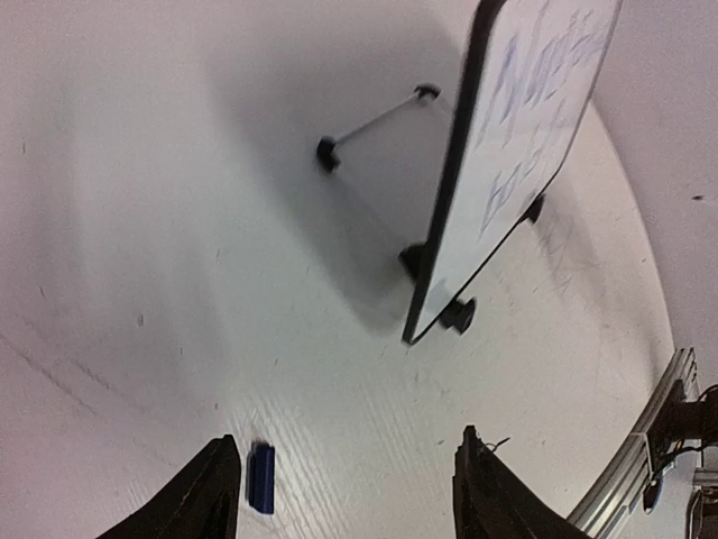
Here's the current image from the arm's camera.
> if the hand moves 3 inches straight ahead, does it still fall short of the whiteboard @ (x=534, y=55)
yes
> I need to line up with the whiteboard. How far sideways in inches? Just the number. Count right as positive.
3.1
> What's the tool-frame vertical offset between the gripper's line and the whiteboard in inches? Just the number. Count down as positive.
-4.3
